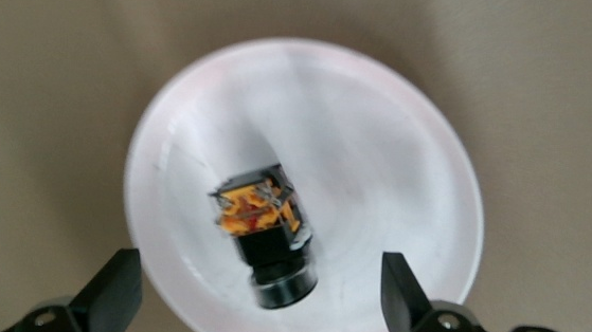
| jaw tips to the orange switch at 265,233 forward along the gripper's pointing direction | 2.9 centimetres |
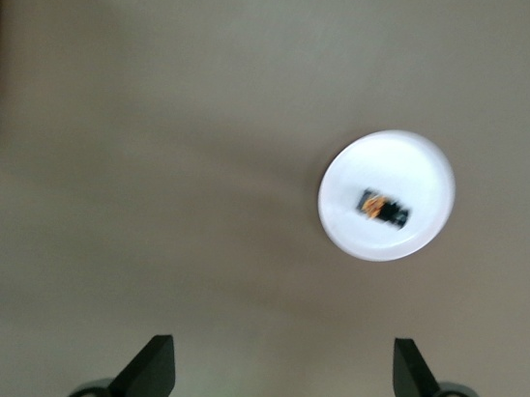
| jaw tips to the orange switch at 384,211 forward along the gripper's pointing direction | 36.9 centimetres |
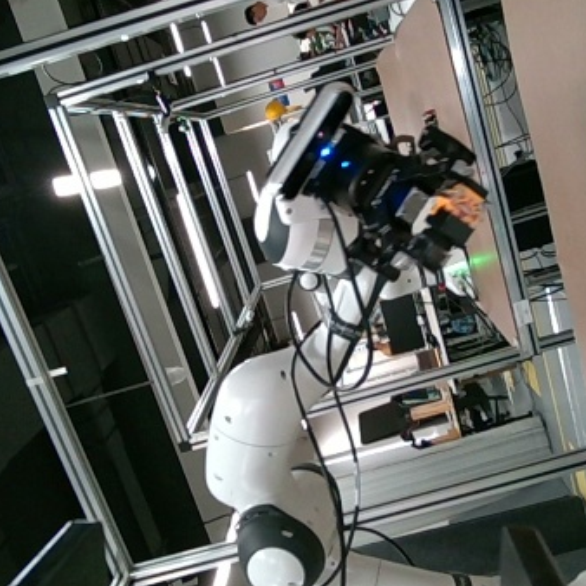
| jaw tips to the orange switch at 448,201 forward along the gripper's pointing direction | 42.4 centimetres |
